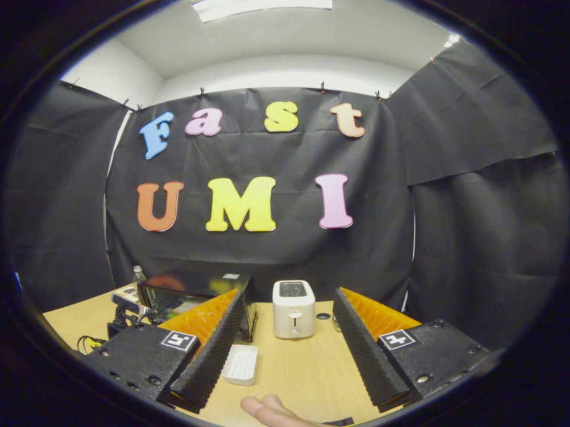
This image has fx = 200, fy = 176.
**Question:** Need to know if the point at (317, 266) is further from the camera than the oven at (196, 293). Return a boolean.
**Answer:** true

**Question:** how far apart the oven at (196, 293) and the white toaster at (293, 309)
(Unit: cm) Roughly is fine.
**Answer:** The distance is about 28cm.

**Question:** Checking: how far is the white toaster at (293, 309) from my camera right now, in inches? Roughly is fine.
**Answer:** About 19in from the camera.

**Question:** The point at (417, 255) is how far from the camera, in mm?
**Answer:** That's 829mm.

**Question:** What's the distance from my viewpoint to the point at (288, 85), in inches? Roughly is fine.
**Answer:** About 41in from the camera.

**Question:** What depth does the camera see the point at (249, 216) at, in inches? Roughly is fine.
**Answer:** About 36in.

